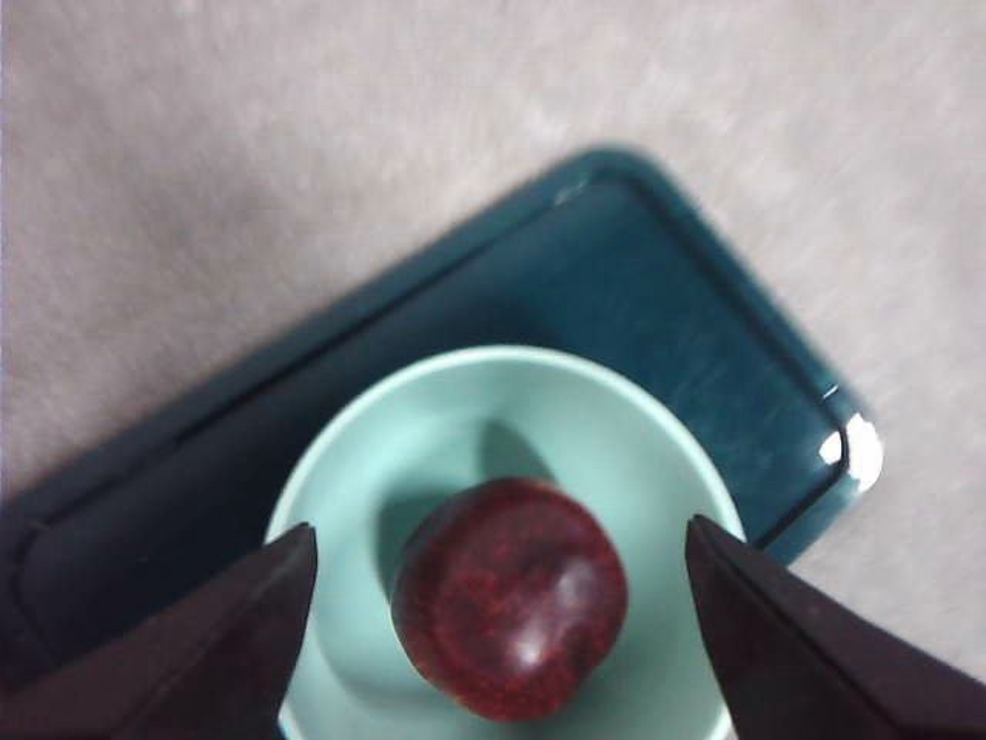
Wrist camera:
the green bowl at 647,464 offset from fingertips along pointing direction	7.4 cm
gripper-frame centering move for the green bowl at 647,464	4.0 cm right and 2.5 cm down
